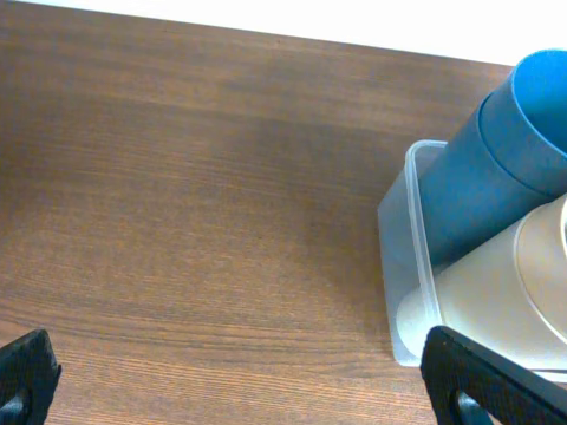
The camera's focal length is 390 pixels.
Aim at the blue cup at (551, 113) image vertical direction:
up
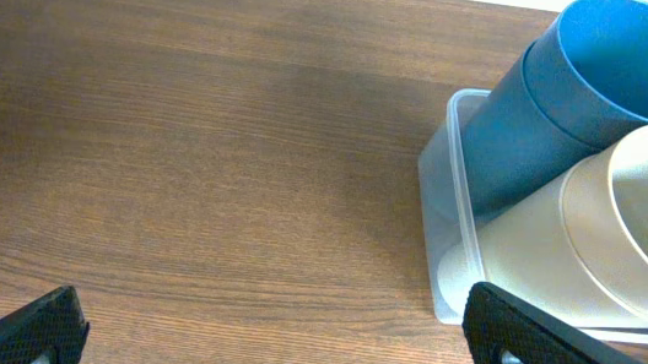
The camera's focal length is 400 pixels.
Aim at the blue cup at (598, 60) image vertical direction:
up
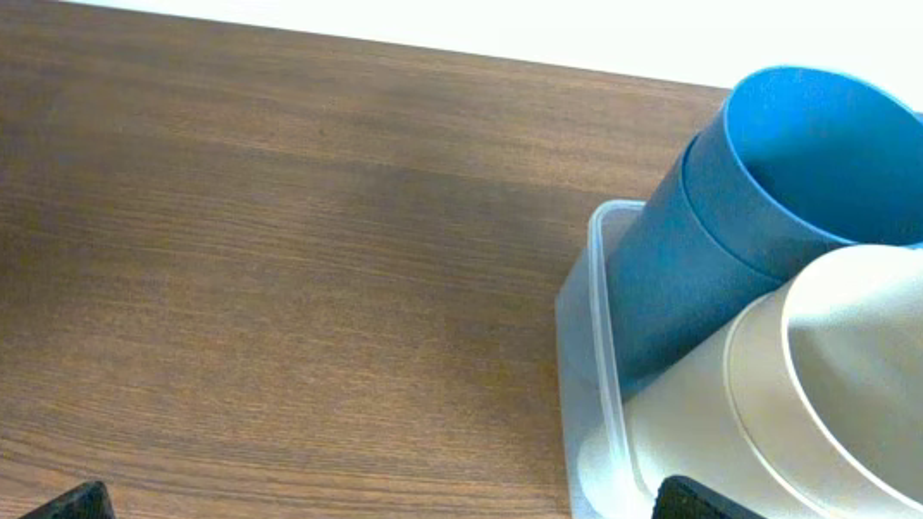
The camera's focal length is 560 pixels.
Aim at the blue cup at (811, 169) image vertical direction:
up
